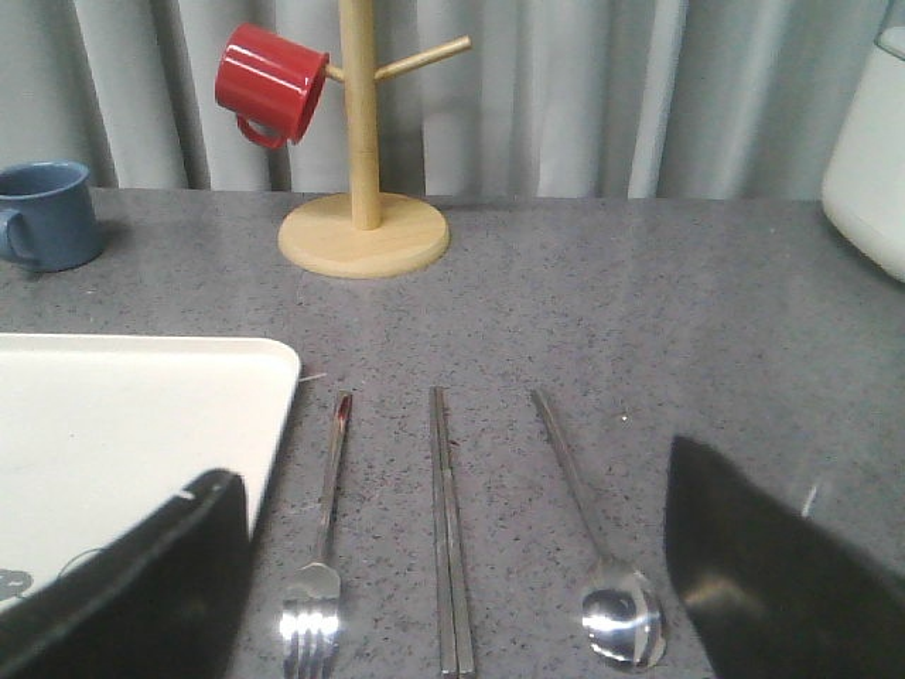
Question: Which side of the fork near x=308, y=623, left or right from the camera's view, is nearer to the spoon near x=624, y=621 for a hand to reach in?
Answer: Right.

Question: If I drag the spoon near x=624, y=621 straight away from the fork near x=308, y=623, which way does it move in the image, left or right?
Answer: Right.

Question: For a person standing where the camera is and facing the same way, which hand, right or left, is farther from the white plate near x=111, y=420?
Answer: Right.

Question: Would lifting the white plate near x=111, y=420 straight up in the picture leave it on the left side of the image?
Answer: Yes.

